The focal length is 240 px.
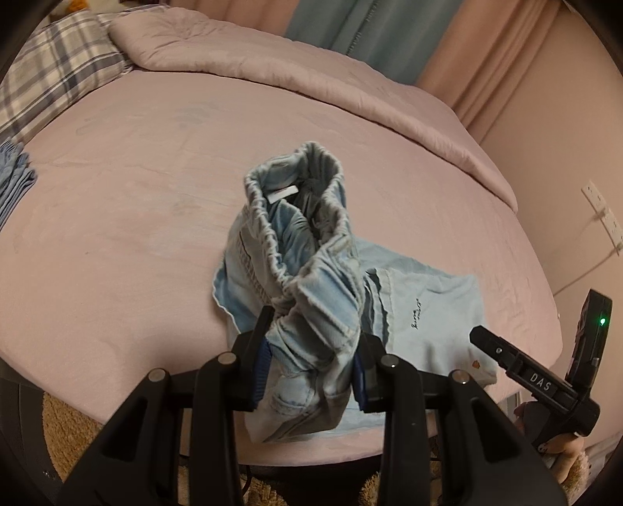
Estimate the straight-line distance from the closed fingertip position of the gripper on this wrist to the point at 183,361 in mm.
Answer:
114

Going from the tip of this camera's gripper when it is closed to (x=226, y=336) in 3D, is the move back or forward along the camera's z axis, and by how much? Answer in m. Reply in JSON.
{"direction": "forward", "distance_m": 0.050}

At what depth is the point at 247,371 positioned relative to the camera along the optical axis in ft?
0.23

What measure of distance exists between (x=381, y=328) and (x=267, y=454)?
0.15 m

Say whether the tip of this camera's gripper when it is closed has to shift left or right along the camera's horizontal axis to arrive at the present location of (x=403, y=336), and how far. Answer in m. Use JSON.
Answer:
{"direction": "right", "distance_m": 0.096}

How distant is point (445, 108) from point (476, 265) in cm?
116.8

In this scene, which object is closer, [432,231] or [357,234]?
[357,234]

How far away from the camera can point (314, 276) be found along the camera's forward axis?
0.280ft

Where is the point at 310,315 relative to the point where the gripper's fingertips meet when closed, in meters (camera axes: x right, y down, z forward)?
(0.000, -0.013, -0.046)

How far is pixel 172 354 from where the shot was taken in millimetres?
155

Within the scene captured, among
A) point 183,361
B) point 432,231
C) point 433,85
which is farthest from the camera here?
point 433,85

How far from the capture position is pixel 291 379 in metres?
0.09

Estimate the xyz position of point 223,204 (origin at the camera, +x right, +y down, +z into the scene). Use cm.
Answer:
(-10.2, -5.9, 25.6)

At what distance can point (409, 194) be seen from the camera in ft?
1.40

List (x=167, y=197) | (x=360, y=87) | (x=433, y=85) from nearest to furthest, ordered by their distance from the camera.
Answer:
(x=167, y=197)
(x=360, y=87)
(x=433, y=85)

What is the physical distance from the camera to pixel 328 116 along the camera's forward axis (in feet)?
1.68

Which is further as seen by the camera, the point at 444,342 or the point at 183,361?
the point at 444,342

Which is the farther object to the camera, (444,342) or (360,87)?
(360,87)

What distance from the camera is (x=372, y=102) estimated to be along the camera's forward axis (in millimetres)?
560

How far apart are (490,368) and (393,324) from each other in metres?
0.20

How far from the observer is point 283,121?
424 millimetres

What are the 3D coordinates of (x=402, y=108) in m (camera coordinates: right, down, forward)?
(0.290, -0.476, 0.634)

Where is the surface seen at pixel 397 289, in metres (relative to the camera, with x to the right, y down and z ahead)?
(0.091, 0.037, 0.245)

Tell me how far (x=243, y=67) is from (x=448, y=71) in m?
1.24

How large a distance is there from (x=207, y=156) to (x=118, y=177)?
0.13 meters

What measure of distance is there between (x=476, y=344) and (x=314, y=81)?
2.215 ft

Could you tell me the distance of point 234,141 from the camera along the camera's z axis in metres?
0.33
